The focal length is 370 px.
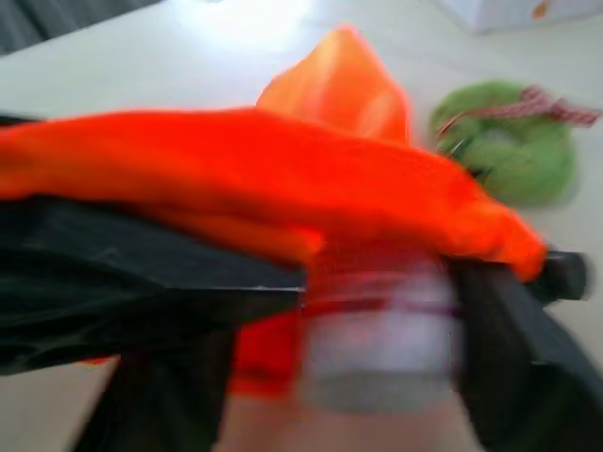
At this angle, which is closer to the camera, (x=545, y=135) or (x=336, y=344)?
(x=336, y=344)

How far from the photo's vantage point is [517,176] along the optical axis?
0.504ft

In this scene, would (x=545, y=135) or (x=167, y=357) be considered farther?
(x=545, y=135)

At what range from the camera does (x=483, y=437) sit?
6.7 centimetres

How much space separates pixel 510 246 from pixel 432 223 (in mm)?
19

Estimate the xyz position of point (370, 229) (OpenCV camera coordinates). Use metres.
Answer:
(0.013, 0.001, 0.066)

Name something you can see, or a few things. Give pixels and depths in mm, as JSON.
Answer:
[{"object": "white tube", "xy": [376, 343], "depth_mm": 68}]

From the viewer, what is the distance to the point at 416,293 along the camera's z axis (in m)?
0.071

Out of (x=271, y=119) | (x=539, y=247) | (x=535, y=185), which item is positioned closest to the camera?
(x=271, y=119)

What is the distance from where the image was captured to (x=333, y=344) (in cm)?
7.1

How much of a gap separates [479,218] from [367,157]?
0.026 m

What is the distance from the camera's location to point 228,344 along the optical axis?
0.076 metres

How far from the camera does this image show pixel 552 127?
0.542 feet

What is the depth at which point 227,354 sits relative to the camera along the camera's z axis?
7.5 cm

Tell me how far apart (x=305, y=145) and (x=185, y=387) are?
0.149 ft

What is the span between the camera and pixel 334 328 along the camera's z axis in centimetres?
7.2

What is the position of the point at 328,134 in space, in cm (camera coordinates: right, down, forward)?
(0.5, -1.5, 6.2)
